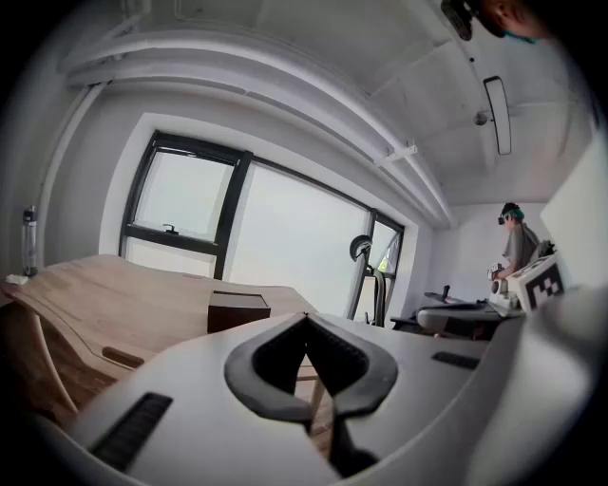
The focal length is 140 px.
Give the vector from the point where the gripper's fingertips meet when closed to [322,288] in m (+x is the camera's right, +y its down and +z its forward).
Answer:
(0.218, 0.493, 1.551)

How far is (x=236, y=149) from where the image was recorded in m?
1.100

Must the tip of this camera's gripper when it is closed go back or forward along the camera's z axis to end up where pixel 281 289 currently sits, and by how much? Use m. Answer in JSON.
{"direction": "forward", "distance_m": 0.846}

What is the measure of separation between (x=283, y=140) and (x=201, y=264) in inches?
48.27

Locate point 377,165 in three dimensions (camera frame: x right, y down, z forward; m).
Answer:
(0.724, -0.755, 1.219)

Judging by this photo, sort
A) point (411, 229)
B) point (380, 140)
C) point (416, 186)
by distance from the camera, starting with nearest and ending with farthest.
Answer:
point (380, 140)
point (416, 186)
point (411, 229)

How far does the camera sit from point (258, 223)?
131.2 cm

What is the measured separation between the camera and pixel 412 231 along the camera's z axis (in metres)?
2.100

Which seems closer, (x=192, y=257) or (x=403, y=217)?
(x=192, y=257)

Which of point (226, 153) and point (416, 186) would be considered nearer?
point (226, 153)

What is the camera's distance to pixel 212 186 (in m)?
1.094

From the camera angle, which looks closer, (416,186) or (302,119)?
(302,119)

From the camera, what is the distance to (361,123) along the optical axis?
3.018 ft

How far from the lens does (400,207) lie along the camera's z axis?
5.638ft

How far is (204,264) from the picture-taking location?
108.2cm

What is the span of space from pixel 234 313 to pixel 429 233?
3.318 metres

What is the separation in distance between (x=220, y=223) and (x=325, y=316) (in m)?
1.220

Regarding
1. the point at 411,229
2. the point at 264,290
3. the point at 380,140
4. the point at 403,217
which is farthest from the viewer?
the point at 411,229

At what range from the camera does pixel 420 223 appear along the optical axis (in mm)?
2040

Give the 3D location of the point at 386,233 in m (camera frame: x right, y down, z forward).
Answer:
(1.348, -0.155, 2.155)

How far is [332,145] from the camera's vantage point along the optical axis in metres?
1.189

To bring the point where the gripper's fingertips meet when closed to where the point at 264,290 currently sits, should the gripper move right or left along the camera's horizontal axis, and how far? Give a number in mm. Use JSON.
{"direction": "left", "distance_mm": 254}

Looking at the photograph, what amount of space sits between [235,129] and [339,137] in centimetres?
84.0

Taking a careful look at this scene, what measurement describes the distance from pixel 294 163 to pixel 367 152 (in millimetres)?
672

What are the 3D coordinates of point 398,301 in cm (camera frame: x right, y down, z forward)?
(156.8, 97.6, 202.7)

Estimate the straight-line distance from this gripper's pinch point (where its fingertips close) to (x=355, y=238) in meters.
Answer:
0.795

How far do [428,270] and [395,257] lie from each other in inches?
40.53
